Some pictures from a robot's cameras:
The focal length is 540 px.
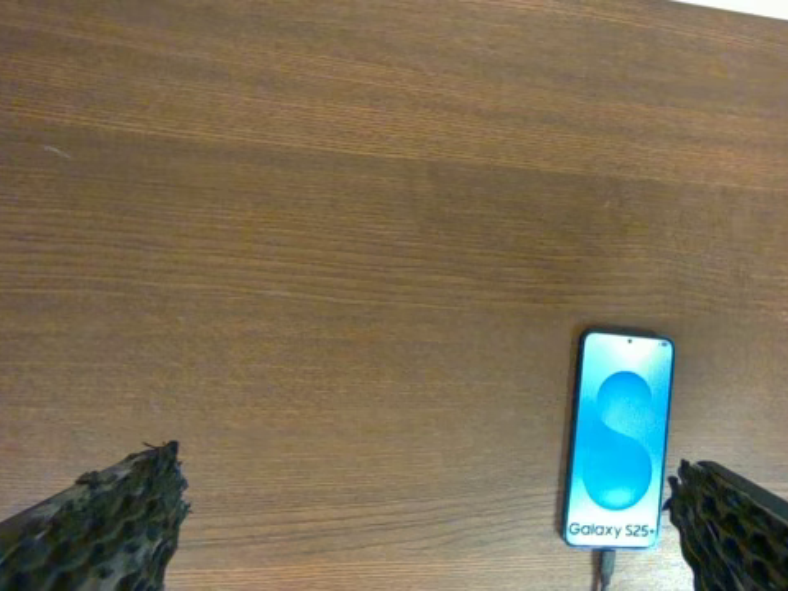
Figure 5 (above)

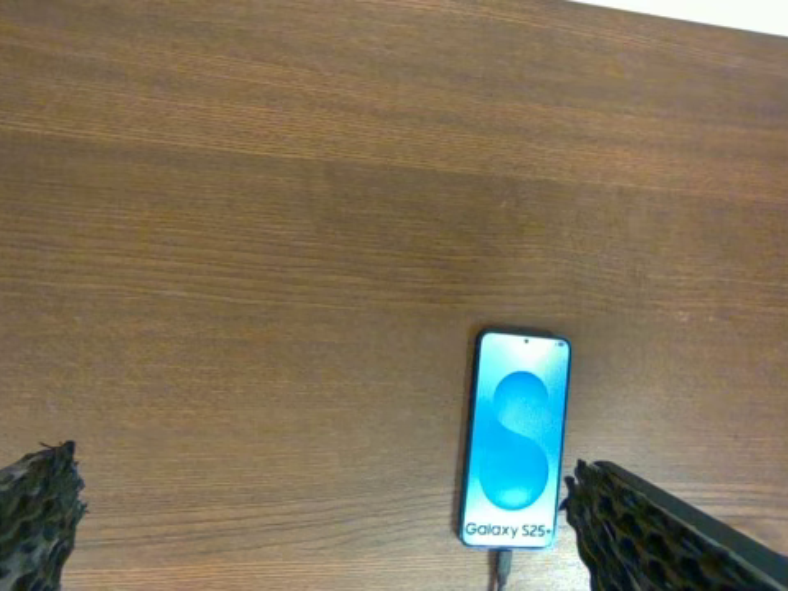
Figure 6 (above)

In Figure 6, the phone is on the right.
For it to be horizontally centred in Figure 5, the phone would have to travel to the left.
